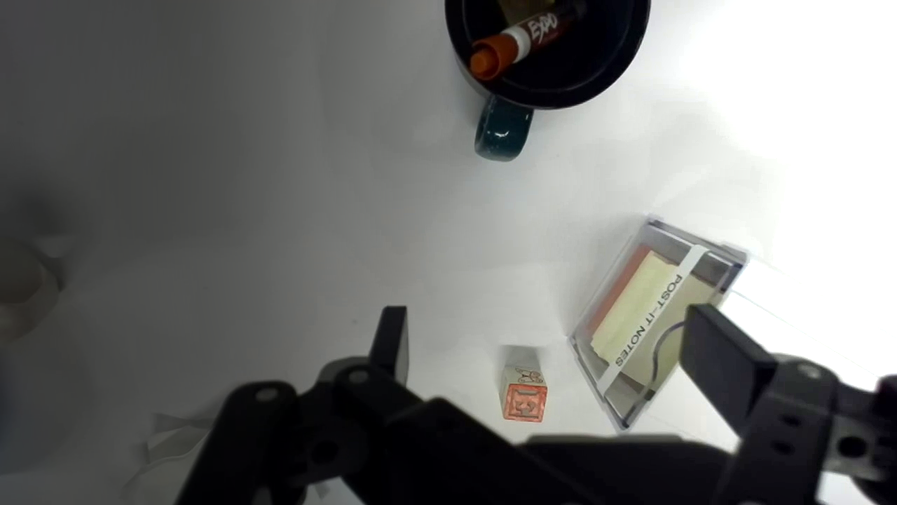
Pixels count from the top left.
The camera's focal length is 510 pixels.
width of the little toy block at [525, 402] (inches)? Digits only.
1.3

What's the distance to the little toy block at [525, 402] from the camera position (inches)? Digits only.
15.2

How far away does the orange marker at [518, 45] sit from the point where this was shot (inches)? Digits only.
10.5

